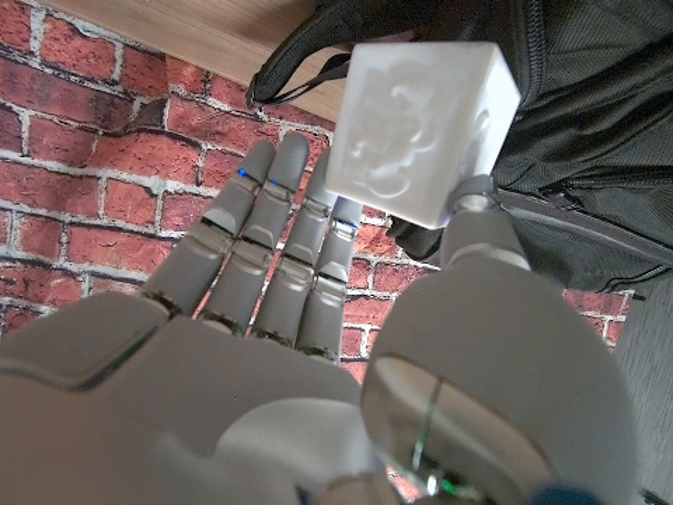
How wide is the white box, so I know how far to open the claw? That'd be about 0.056 m.
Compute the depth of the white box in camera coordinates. Close to 0.099 m.
